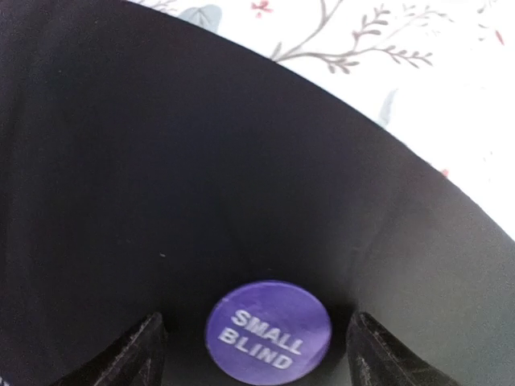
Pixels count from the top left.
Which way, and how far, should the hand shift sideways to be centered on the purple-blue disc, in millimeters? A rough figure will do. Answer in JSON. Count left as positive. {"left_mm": -5}
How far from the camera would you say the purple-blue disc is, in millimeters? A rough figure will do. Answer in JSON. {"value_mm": 90}
